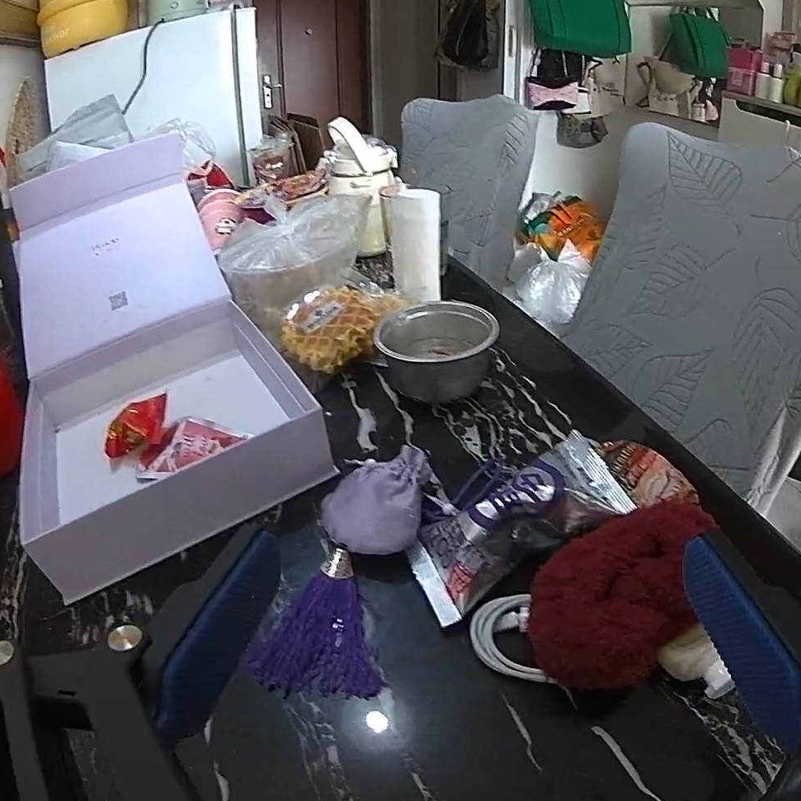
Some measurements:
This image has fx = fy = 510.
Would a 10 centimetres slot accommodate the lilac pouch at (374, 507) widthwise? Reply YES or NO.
YES.
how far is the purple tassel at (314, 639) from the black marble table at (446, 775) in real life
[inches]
I'd say 3.8 inches.
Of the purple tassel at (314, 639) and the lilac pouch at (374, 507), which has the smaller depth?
The closer one is the purple tassel.
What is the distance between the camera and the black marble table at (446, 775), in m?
Roughly 0.179 metres.
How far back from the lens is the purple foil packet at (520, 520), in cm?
Roughly 25.7 centimetres from the viewpoint.
